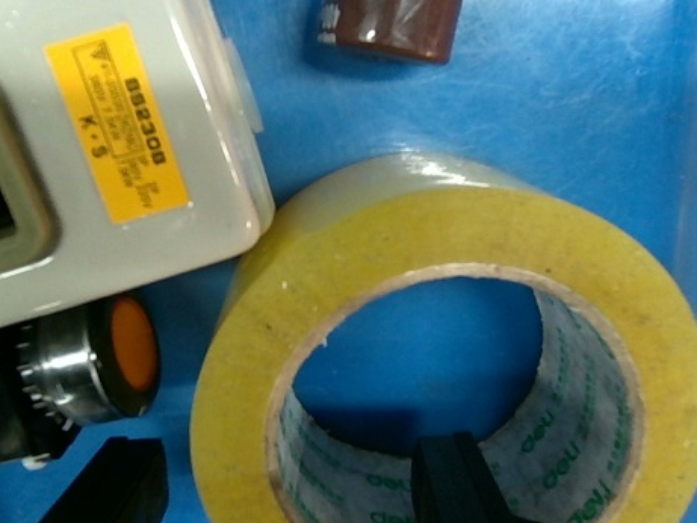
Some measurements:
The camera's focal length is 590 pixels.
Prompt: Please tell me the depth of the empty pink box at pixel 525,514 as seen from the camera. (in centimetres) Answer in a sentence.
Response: I don't see any empty pink box in this image.

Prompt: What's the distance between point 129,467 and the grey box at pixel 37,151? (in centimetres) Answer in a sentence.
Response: The distance from point 129,467 to the grey box at pixel 37,151 is 7.1 cm.

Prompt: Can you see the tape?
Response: Yep

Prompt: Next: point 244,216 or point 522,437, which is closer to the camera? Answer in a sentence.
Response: Of point 522,437 and point 244,216, the one nearer the lens is point 244,216.

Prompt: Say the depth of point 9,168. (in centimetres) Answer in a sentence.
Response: Looking through the camera, point 9,168 is about 9.2 cm away.

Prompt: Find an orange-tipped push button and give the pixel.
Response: 97,360

